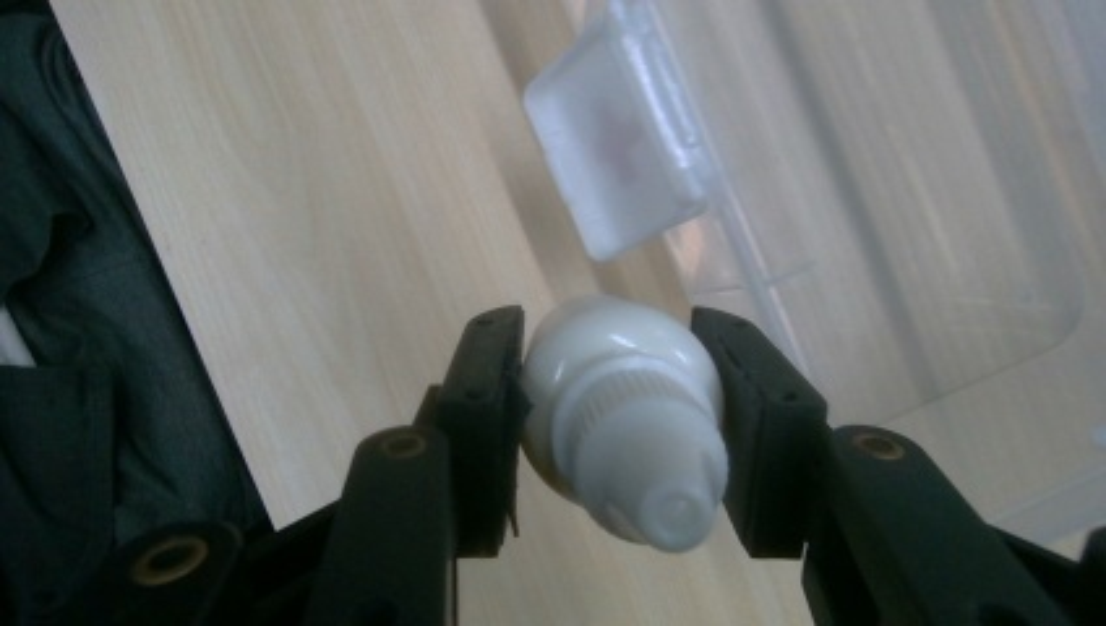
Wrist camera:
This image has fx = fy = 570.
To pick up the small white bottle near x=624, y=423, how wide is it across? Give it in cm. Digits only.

2.8

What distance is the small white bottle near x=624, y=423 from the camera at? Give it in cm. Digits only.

7.0

